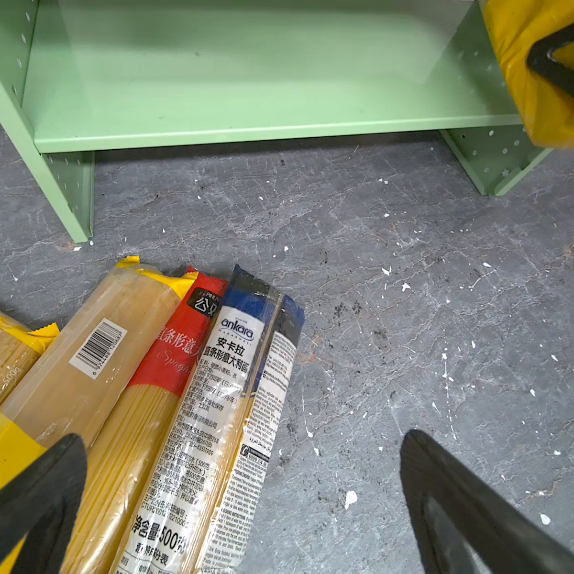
**From the jaws, how far left or right is the red spaghetti packet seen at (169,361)? A rough figure will do.**
About 6 cm left.

**Tell me whether the jaws would still fall short of the red spaghetti packet once pushed 5.7 cm along their axis. (Y/N)**
Y

